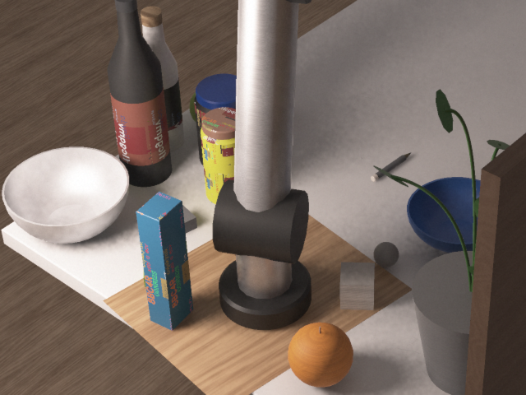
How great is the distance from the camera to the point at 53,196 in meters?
1.986

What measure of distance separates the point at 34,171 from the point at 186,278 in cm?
34.5

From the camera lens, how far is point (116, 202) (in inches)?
73.94

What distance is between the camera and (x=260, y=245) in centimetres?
169.1

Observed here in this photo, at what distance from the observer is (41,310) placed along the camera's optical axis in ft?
10.450

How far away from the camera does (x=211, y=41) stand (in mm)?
4052

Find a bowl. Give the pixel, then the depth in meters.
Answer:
(66, 193), 1.991 meters

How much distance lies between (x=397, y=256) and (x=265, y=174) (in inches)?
10.71

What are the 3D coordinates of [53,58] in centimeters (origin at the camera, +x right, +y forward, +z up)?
(-61.8, 401.6, 40.7)

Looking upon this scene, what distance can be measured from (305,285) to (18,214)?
437 millimetres

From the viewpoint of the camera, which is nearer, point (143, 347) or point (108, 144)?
point (143, 347)

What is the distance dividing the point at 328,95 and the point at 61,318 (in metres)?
1.224

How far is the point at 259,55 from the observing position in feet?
5.253

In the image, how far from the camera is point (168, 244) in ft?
5.565

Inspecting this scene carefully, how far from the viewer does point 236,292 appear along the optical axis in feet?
5.830

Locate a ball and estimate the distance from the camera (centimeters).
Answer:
[385, 254], 183.1 centimeters

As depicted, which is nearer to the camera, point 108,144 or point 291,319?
point 291,319

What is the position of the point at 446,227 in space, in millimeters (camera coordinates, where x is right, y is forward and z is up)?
(257, 1907, -42)

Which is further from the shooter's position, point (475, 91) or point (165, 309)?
point (475, 91)
